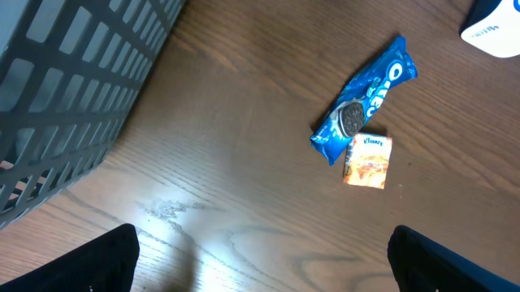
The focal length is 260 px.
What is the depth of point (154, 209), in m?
0.36
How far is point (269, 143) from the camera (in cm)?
37.1
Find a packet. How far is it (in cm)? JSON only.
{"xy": [391, 70], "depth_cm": 33.7}
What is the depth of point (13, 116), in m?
0.13
